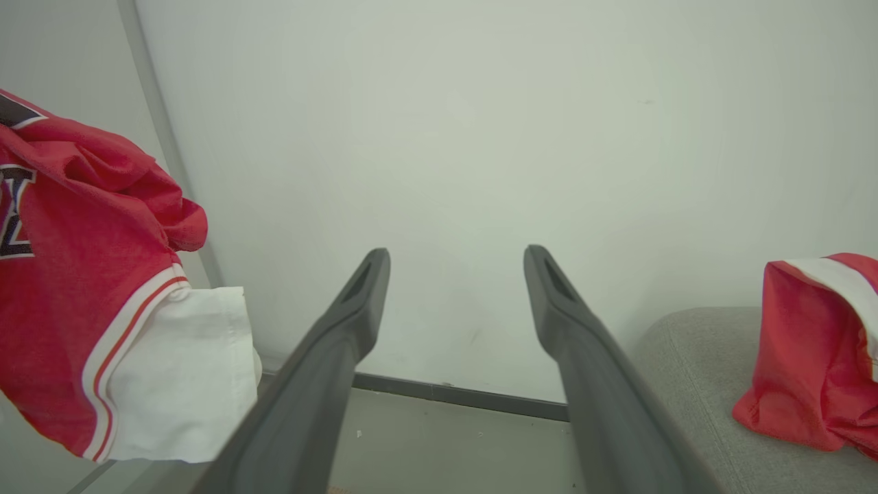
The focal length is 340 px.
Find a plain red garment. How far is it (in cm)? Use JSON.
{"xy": [809, 403], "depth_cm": 24.1}
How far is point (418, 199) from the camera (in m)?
0.57
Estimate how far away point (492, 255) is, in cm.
57.4
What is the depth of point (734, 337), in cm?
37.9
